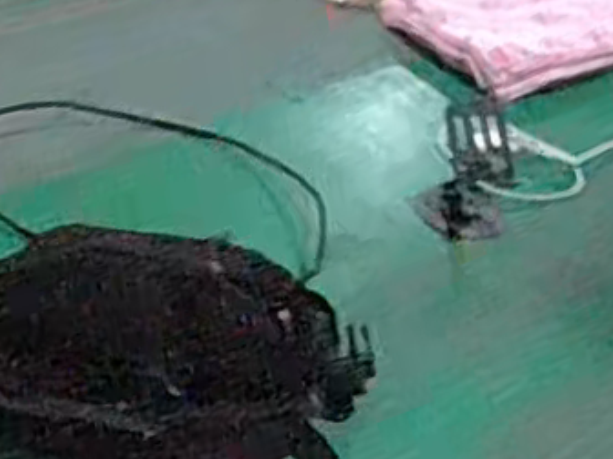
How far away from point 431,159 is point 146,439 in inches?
15.85

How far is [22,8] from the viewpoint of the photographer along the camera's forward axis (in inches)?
50.79

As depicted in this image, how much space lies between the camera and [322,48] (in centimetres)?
125.1

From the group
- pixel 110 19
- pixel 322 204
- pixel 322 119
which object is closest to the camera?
pixel 322 204

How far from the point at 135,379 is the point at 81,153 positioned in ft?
1.013

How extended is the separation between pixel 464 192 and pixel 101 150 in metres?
0.332

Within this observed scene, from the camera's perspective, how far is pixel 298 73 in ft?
3.910

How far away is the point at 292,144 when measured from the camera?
1.079 m

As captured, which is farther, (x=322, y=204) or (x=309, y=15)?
(x=309, y=15)

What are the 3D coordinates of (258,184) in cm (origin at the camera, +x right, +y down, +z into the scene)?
(-4.3, -4.0, 103.0)

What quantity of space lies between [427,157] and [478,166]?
46 millimetres

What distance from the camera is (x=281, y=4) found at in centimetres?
131.2

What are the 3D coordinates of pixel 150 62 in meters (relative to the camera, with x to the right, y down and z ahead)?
(-0.160, -0.171, 1.177)

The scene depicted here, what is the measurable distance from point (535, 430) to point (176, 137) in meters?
0.435

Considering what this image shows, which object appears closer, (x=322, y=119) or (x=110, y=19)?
(x=322, y=119)

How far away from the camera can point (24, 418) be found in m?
0.769

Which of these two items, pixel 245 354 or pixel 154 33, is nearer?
pixel 245 354

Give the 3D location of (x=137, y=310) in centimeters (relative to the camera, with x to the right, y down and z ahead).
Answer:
(-11.9, 5.7, 80.8)

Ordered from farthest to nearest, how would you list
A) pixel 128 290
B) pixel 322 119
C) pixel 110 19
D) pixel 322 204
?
1. pixel 110 19
2. pixel 322 119
3. pixel 322 204
4. pixel 128 290

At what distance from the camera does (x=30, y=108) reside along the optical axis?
3.460 feet

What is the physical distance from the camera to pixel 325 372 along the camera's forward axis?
0.833m

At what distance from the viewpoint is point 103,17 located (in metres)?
1.267

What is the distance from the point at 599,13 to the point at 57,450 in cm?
84.6
